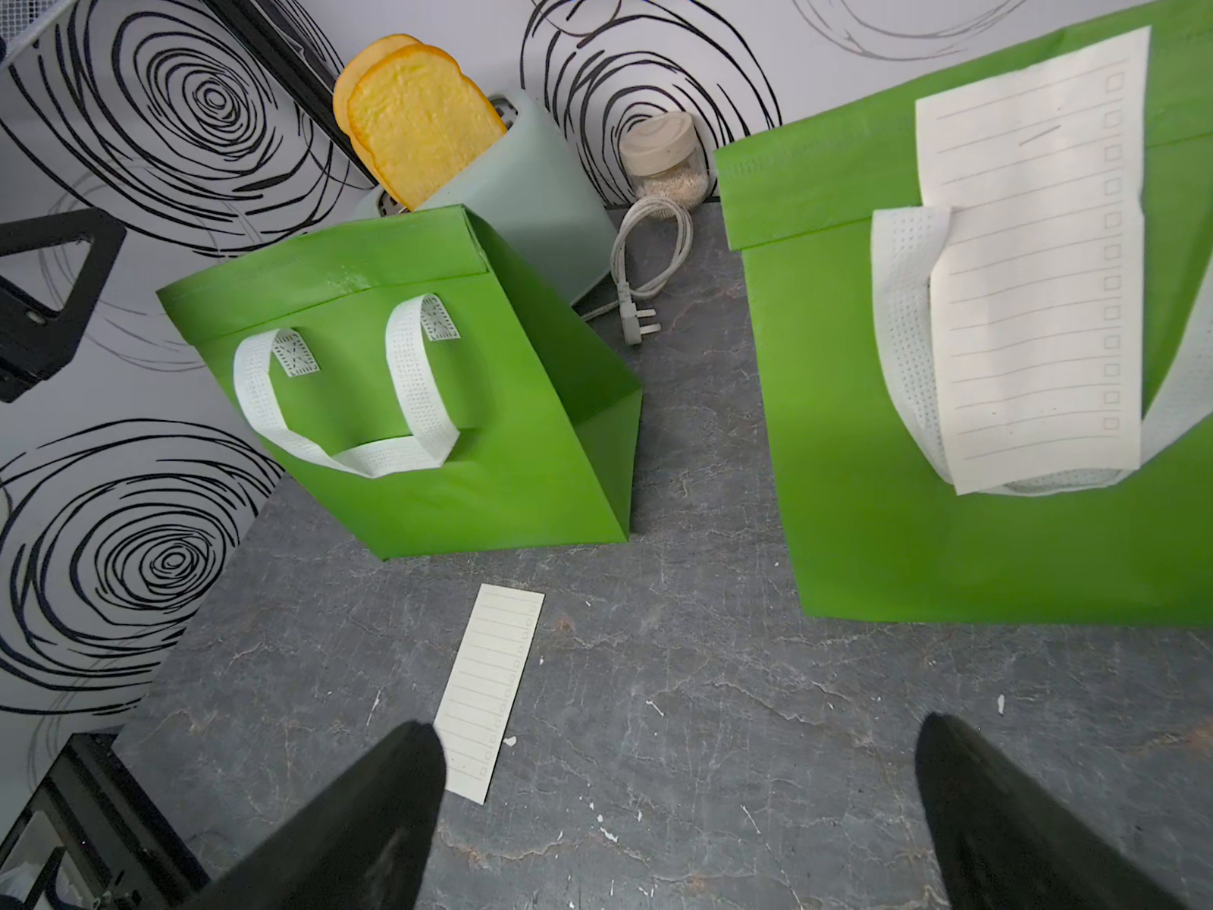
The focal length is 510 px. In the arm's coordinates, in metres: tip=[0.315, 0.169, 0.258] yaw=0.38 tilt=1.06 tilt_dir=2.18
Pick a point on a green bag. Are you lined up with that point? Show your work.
Green bag: at (538, 396)
Where the gripper would land if lowered vertically: (837, 775)
Offset right in the picture ≈ -0.142 m
Offset up in the picture ≈ 0.190 m
Picture right, in the arm's axes = (cos(yaw), sin(yaw)) = (cos(0.38), sin(0.38)) = (0.929, 0.371)
Picture up, in the arm's axes = (-sin(yaw), cos(yaw)) = (-0.371, 0.929)
Move = offset right · picture right + offset up · picture up = -0.142 · (0.929, 0.371) + 0.190 · (-0.371, 0.929) = (-0.202, 0.124) m
Goal = tip + move = (0.315, 0.169) + (-0.202, 0.124) = (0.113, 0.293) m
Distance to move = √((-0.202)² + 0.124²) = 0.237 m
Lined up (within 0.02 m)? 0.237 ≥ 0.02, so no
